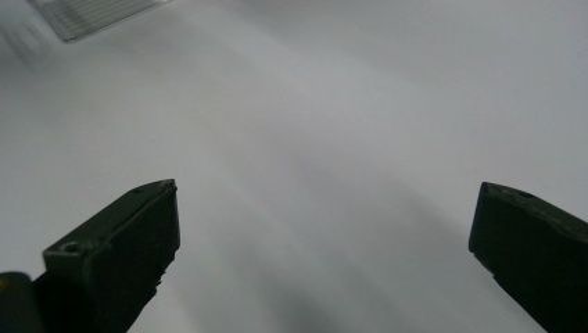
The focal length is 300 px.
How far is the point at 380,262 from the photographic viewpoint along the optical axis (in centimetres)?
13.7

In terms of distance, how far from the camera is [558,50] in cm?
21.6

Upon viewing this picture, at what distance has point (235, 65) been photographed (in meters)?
0.231

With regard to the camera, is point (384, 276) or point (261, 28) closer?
point (384, 276)

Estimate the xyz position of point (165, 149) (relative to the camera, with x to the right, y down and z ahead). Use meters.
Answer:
(-0.079, -0.011, 0.185)

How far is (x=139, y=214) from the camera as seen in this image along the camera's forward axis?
7.1 cm

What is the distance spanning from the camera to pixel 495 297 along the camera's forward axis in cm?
12.5

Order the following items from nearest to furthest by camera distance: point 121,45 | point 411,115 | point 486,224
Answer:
point 486,224
point 411,115
point 121,45

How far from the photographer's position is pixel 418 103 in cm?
19.4

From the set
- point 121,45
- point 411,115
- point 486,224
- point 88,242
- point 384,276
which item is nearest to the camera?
point 88,242

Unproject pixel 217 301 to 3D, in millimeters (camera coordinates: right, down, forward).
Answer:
(-34, 59, 132)

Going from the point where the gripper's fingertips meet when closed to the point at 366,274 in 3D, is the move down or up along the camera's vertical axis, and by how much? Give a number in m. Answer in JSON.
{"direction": "down", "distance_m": 0.041}

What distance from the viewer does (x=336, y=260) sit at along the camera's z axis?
0.139 meters

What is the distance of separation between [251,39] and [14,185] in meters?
0.189

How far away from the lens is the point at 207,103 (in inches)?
8.16

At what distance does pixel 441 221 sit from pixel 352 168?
0.169ft

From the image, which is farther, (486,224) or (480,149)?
(480,149)

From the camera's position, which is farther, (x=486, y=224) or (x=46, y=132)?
(x=46, y=132)

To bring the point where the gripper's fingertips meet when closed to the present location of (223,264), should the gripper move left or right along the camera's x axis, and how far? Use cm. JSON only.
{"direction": "left", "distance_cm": 4.1}

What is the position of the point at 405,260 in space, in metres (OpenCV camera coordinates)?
(0.051, 0.043, 0.136)

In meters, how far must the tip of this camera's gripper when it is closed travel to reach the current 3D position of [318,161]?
0.061

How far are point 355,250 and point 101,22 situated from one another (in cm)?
31.1

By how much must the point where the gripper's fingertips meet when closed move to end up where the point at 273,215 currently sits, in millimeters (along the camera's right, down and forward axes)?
(-19, 19, 42)

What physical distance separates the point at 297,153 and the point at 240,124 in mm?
44

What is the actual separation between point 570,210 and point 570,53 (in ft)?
0.450

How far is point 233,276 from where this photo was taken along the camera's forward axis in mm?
138

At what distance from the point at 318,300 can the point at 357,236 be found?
0.114 ft
